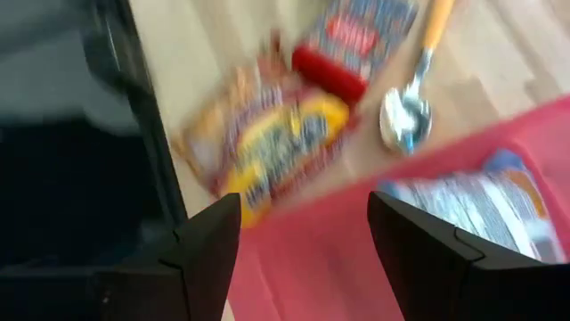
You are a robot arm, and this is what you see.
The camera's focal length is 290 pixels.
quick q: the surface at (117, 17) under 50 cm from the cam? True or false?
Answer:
true
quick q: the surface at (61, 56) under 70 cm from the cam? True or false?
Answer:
true
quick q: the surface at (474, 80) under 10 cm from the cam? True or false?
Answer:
false
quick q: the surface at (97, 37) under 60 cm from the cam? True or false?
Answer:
true
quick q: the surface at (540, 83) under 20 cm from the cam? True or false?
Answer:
false
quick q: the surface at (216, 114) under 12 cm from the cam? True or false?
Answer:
false
